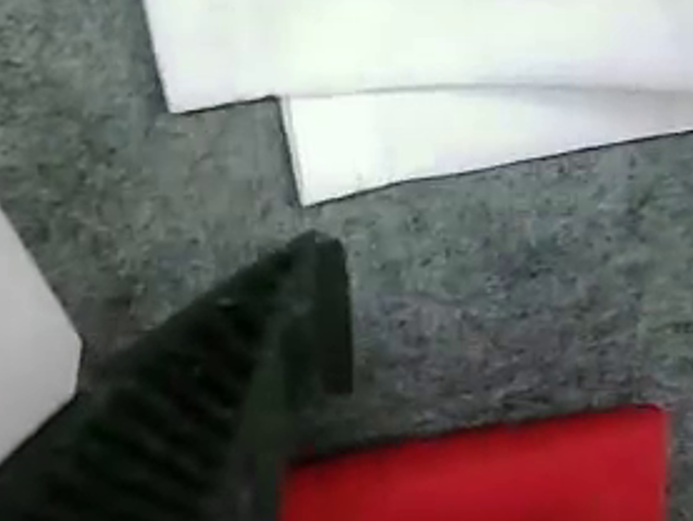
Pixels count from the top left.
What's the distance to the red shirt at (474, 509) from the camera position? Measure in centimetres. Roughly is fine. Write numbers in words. Twenty-two centimetres
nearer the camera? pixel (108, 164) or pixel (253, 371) Pixel (253, 371)
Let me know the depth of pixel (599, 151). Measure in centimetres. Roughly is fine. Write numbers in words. Twenty-one centimetres
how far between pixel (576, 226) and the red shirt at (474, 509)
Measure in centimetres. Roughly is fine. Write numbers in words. Six centimetres
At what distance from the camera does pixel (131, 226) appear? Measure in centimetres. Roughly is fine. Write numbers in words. Twenty centimetres
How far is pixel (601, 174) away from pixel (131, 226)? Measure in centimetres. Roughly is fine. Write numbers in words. Nine centimetres
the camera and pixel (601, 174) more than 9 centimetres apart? Yes
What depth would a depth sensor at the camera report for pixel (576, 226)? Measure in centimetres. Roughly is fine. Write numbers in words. Twenty-two centimetres
